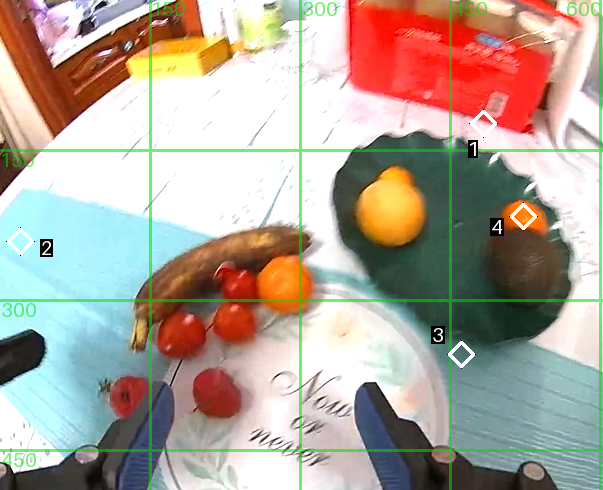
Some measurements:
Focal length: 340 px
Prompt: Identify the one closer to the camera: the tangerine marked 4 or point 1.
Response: The tangerine marked 4 is closer.

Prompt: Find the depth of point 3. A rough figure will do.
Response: Roughly 9 inches.

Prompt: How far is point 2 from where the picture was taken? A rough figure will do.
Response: 12 inches.

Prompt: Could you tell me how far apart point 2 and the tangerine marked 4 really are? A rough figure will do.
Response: Approximately 21 inches.

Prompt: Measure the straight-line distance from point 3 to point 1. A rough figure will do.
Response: Around 14 inches, point to point.

